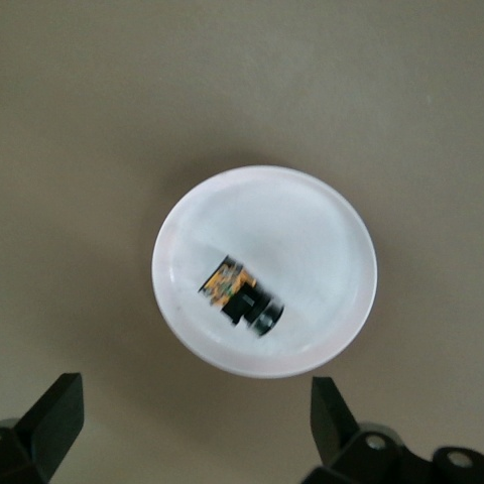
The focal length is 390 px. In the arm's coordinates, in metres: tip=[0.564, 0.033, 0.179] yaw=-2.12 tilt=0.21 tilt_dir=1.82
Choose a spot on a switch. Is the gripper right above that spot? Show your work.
Switch: at (242, 293)
Where the gripper would land: (241, 260)
Error right in the image ~ 0.003 m
Error up in the image ~ -0.019 m
Image right, in the arm's axes = (cos(yaw), sin(yaw)) = (cos(-2.12), sin(-2.12)) = (-0.522, -0.853)
Image up, in the arm's axes = (-sin(yaw), cos(yaw)) = (0.853, -0.522)
Move = error right * image right + error up * image up = 0.003 * (-0.522, -0.853) + (-0.019) * (0.853, -0.522) = (-0.018, 0.007) m
Goal = tip + move = (0.564, 0.033) + (-0.018, 0.007) = (0.546, 0.040) m
Length of the move = sqrt((-0.018)**2 + 0.007**2) = 0.019 m
Lined up (within 0.02 m)? 0.019 < 0.02, so yes
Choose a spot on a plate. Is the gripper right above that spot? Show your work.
Plate: at (305, 222)
Where the gripper would land: (241, 260)
Error right in the image ~ 0.051 m
Error up in the image ~ 0.035 m
Image right, in the arm's axes = (cos(yaw), sin(yaw)) = (cos(-2.12), sin(-2.12)) = (-0.522, -0.853)
Image up, in the arm's axes = (-sin(yaw), cos(yaw)) = (0.853, -0.522)
Move = error right * image right + error up * image up = 0.051 * (-0.522, -0.853) + 0.035 * (0.853, -0.522) = (0.003, -0.062) m
Goal = tip + move = (0.564, 0.033) + (0.003, -0.062) = (0.567, -0.029) m
Length of the move = sqrt(0.003**2 + (-0.062)**2) = 0.062 m
Lined up (within 0.02 m)? 0.062 >= 0.02, so no
